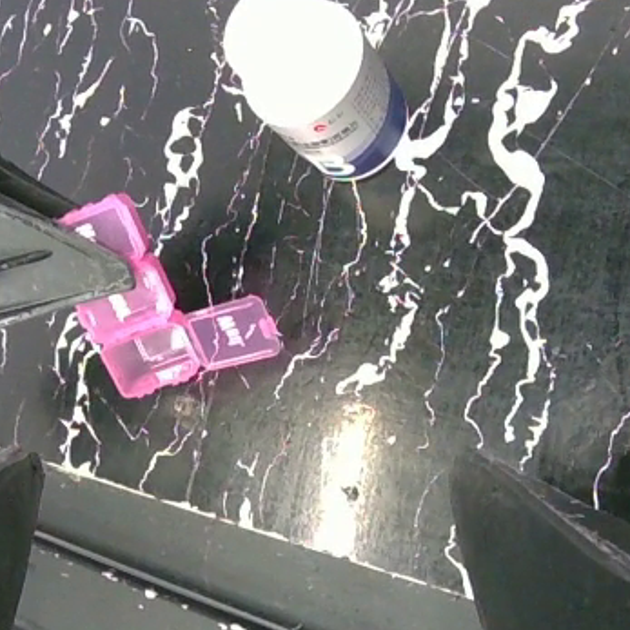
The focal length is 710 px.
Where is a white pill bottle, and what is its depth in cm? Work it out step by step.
Location: (309, 69)
Edge pixels: (269, 126), (362, 33)
Span in pixels = √((362 - 269)² + (126 - 33)²) = 132 px
Actual span ≈ 4.7 cm
Distance = focal length · actual span / span in pixels = 710 · 4.7 / 132 = 25.3 cm
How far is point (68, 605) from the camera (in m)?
0.367
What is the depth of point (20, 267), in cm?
29.1
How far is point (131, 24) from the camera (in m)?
0.406
